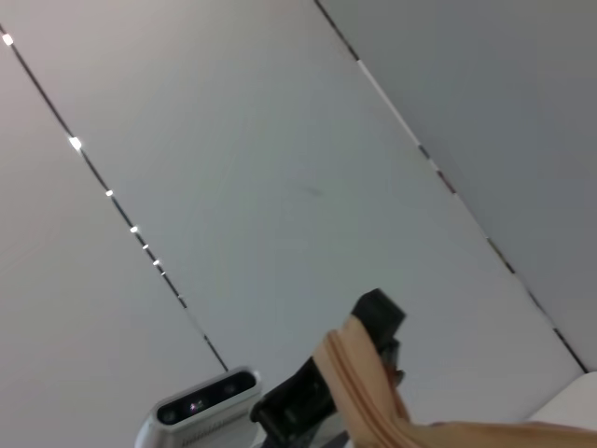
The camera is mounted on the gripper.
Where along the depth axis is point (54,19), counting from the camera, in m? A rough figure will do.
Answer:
0.77 meters
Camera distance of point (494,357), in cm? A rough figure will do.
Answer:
77 centimeters
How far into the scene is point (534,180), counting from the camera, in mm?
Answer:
639 millimeters
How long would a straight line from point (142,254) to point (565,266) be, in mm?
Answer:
525 millimeters
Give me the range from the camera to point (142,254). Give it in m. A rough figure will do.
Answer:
0.74 meters
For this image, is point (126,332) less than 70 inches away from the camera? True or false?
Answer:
true
